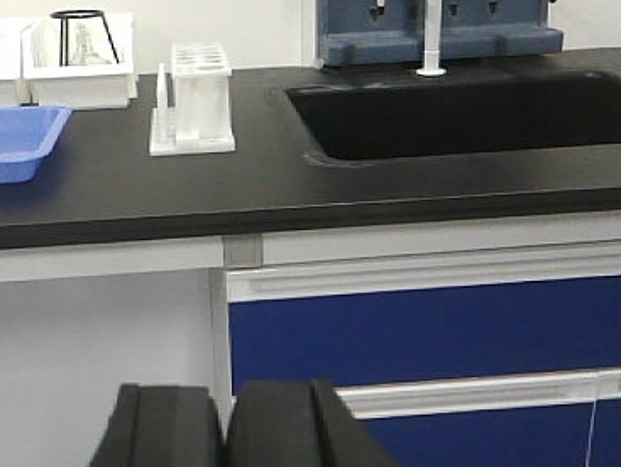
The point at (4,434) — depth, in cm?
124.5 centimeters
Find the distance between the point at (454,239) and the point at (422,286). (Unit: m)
0.060 meters
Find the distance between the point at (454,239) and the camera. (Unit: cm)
84.9 centimeters
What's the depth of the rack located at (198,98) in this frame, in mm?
976 millimeters
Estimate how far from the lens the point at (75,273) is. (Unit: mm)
795 millimeters
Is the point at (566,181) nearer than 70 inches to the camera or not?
yes
